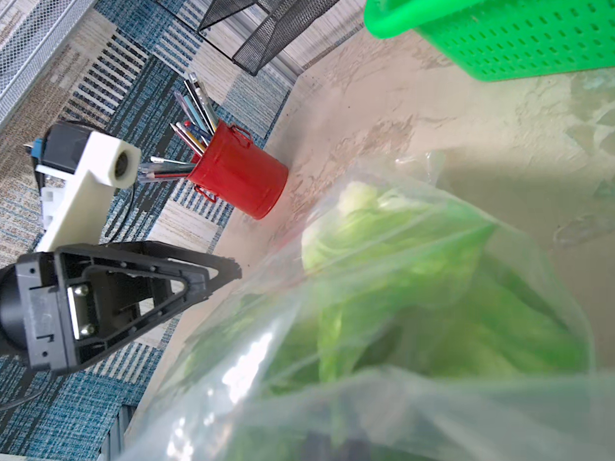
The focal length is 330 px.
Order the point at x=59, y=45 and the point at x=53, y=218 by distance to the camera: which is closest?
point at x=53, y=218
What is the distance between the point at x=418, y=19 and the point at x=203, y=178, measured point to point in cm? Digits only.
34.3
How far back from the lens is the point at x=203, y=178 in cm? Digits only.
45.6
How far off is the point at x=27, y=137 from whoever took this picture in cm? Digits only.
57.3
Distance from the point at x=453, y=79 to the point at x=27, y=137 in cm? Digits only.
64.8
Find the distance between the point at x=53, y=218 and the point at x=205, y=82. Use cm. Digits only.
54.4
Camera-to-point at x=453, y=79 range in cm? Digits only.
28.7
